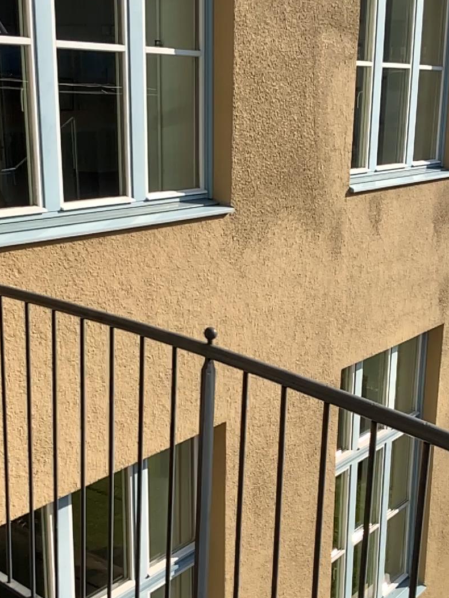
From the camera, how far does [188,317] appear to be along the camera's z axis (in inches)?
191

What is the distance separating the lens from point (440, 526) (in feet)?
4.93

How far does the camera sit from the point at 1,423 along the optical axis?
398 cm

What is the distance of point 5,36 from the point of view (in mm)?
4078

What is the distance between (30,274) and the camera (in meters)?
4.12

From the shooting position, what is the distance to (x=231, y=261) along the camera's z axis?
4935 millimetres

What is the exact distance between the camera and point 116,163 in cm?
461

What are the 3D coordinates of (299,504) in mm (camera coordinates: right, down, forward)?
(155, 423, 1843)

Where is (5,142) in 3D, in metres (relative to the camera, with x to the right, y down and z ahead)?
(-1.00, -0.71, 4.18)

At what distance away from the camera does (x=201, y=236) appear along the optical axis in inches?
192

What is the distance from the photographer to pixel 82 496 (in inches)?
92.6
